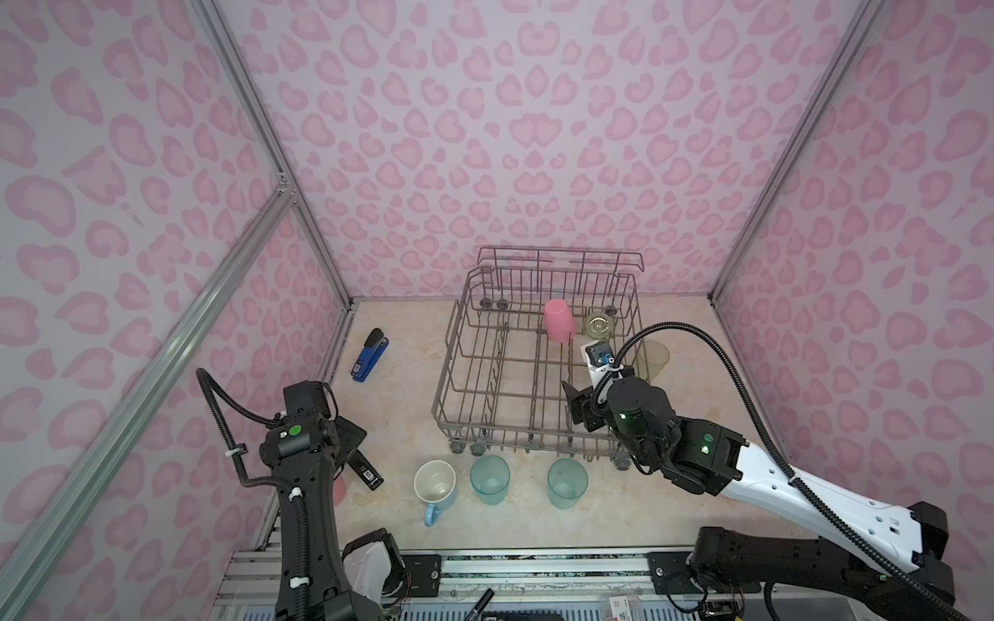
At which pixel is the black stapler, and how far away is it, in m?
(368, 474), 0.843 m
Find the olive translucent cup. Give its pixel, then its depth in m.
(657, 352), 0.984 m
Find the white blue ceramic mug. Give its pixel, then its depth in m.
(434, 483), 0.850 m
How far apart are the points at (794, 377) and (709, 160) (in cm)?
56.8
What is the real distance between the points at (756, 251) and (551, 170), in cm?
61.2
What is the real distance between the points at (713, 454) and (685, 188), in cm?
75.7
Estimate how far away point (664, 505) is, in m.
0.84
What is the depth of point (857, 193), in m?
0.77
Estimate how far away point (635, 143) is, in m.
0.91
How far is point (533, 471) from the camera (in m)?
0.88
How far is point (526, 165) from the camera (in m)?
0.95
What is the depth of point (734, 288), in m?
1.18
